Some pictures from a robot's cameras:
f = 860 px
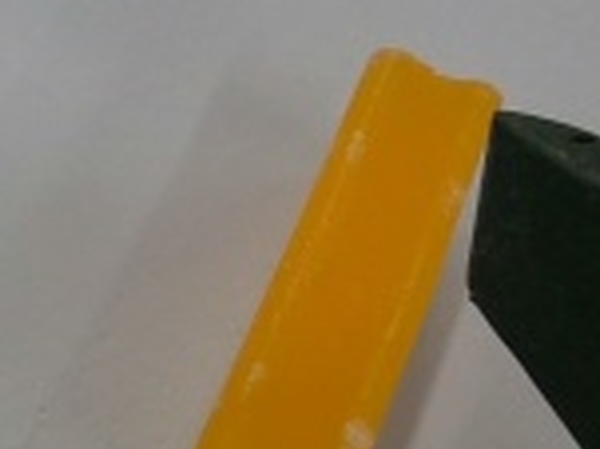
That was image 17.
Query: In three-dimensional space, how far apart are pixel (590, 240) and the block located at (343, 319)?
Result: Approximately 7.2 cm
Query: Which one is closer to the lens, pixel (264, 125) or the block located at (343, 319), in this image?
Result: The block located at (343, 319)
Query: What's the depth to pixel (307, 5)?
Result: Approximately 25.8 cm
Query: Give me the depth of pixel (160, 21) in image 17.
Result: Approximately 24.9 cm
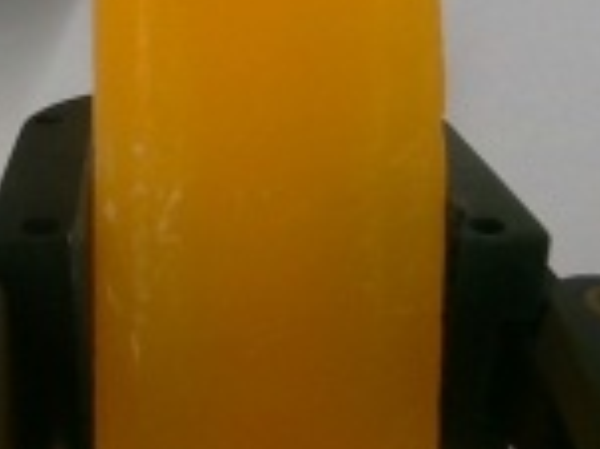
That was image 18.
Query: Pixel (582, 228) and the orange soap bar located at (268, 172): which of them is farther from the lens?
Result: Pixel (582, 228)
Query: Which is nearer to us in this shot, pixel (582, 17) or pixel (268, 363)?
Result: Pixel (268, 363)
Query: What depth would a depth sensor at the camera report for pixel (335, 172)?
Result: Approximately 7.9 cm
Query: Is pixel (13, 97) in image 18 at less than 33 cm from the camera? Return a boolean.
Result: True
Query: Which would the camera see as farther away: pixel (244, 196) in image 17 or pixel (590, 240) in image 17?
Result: Pixel (244, 196) in image 17
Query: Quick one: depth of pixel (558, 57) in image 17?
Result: Approximately 26.3 cm
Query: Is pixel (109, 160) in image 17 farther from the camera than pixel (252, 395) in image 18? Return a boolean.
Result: True
